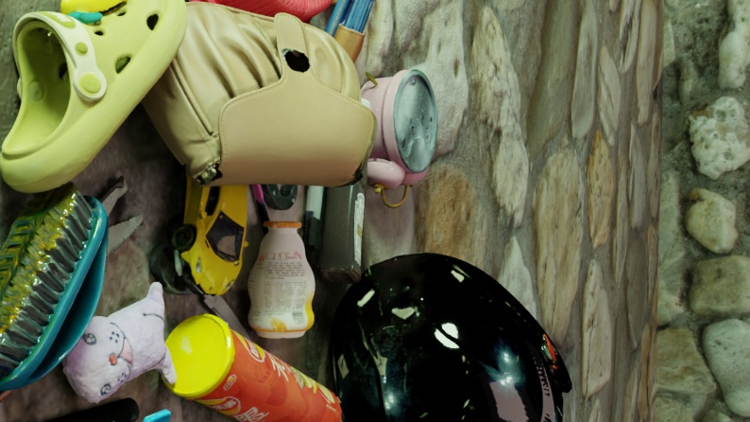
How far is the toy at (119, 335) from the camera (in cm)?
65.9
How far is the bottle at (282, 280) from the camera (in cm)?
81.5
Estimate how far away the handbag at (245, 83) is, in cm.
70.0
